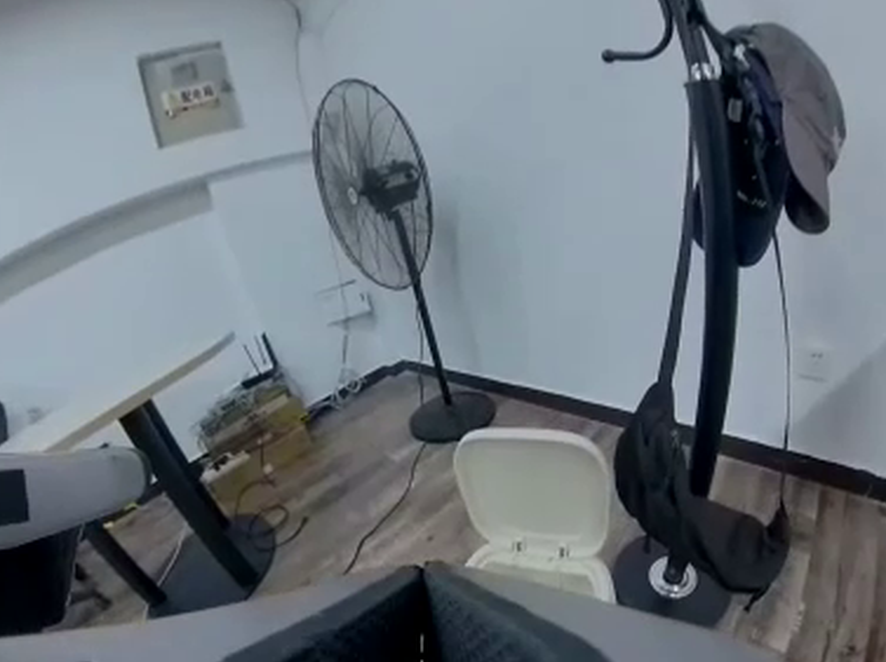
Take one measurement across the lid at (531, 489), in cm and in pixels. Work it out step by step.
True span ~ 18.8 cm
Edges: (459, 482), (609, 497)
Span in the image = sqrt((609 - 459)**2 + (497 - 482)**2) = 151 px
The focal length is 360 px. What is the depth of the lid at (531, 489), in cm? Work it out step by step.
Distance = focal length * true span / span in the image = 360 * 18.8 / 151 = 44.8 cm
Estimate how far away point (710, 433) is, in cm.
49.6
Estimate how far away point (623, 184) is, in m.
0.908
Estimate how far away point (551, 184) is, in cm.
109.2
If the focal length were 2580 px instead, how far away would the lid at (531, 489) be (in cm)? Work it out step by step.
Distance = focal length * true span / span in the image = 2580 * 18.8 / 151 = 321.2 cm
